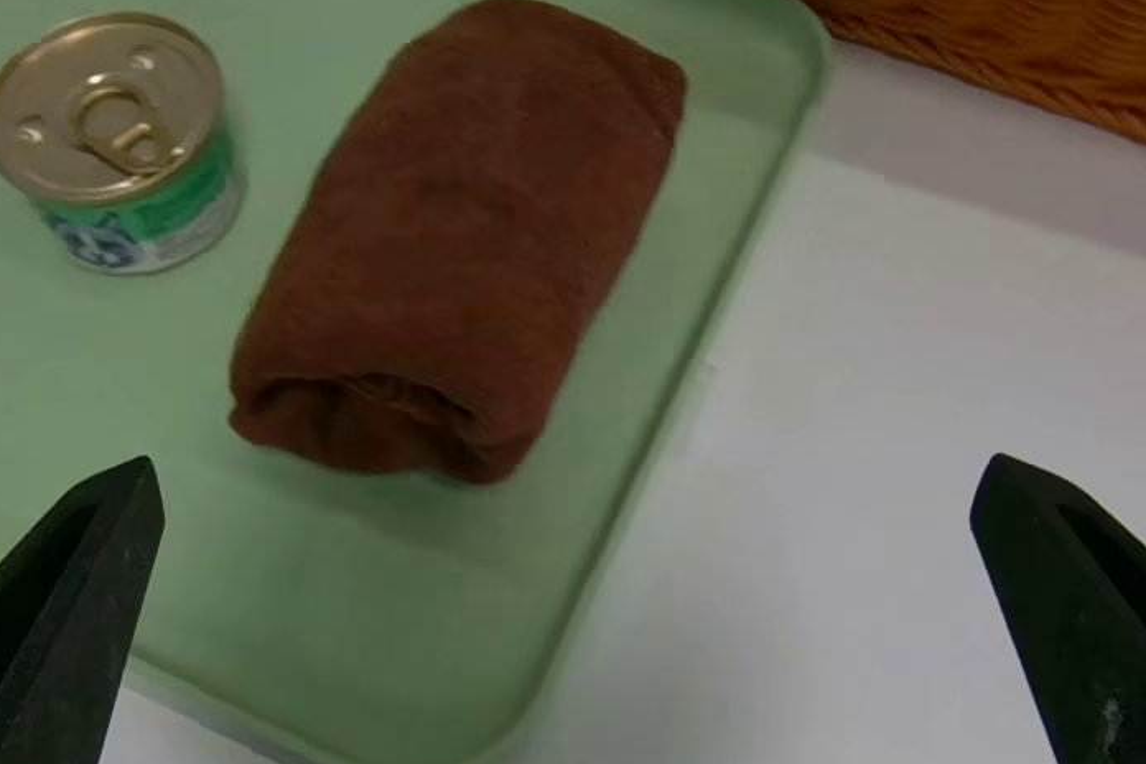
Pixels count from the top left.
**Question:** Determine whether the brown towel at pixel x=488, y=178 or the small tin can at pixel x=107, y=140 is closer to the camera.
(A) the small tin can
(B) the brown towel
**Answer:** (B) the brown towel

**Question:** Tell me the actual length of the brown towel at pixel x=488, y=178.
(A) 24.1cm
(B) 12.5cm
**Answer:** (B) 12.5cm

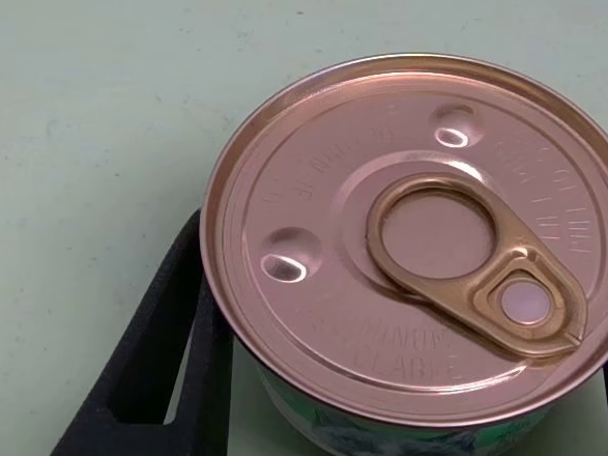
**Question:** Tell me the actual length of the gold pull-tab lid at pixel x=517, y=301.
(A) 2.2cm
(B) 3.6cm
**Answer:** (B) 3.6cm

